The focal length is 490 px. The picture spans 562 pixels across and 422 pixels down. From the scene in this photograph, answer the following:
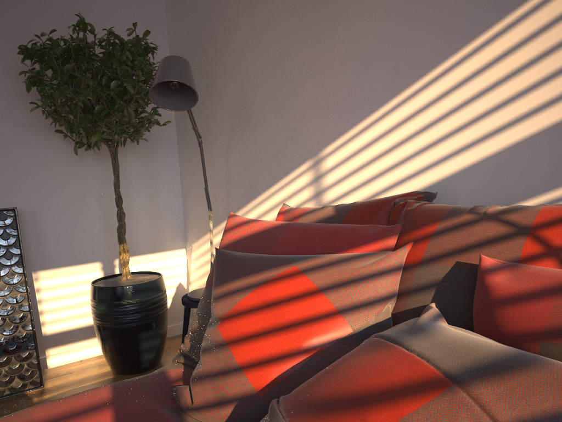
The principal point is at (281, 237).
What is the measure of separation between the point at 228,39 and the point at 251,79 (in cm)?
32

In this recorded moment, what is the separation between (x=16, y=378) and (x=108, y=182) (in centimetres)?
127

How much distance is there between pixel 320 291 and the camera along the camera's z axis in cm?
127

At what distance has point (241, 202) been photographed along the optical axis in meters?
2.80

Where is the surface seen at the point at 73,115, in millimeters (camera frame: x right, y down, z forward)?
(-1070, -630, 2509)

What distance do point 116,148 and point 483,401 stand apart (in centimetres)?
256

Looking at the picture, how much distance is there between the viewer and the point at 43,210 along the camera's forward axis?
116 inches

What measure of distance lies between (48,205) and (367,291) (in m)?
2.39

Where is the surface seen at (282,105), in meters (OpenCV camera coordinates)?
(0.01, -0.64, 2.37)

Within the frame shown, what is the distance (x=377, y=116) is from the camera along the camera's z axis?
6.21ft

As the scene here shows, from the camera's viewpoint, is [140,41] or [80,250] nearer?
[140,41]

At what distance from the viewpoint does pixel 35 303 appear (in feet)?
9.70

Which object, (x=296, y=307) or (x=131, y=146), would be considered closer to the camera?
(x=296, y=307)

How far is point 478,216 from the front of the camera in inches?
50.9

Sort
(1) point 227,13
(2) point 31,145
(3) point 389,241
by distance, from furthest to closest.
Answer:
(2) point 31,145
(1) point 227,13
(3) point 389,241

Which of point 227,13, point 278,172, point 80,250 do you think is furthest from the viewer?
point 80,250

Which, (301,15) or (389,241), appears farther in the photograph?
(301,15)

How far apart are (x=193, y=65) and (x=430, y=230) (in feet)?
7.31

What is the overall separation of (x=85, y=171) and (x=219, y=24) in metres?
1.23

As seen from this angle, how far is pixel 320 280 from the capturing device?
51.0 inches

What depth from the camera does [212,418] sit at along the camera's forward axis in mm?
1186

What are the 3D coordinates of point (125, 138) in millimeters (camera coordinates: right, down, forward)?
(-941, -598, 2939)

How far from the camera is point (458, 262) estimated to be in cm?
123
